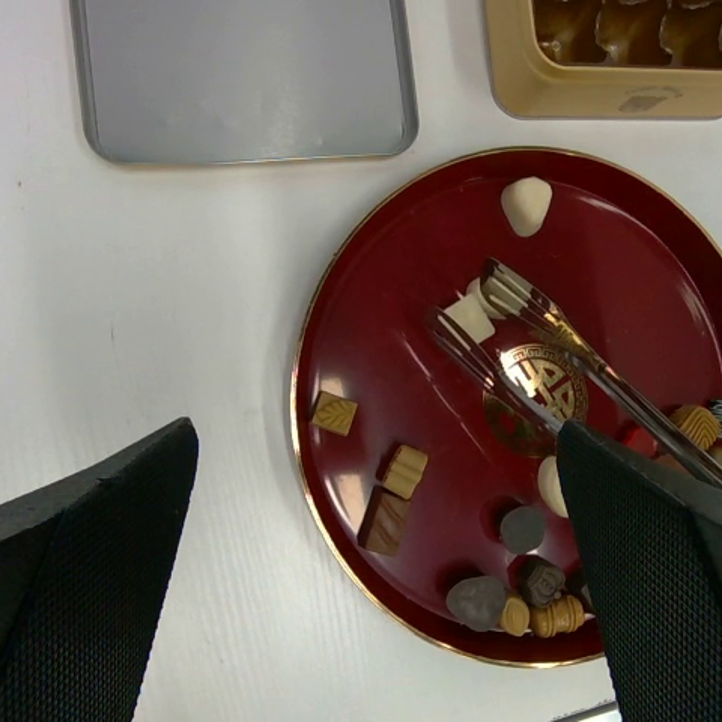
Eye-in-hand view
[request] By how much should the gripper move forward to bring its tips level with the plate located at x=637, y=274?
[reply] 207 millimetres.
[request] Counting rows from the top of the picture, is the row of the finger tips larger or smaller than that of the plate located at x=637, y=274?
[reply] Larger.
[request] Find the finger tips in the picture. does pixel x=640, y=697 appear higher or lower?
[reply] Lower.
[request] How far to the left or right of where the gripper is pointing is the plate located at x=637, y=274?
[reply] 166 millimetres right.
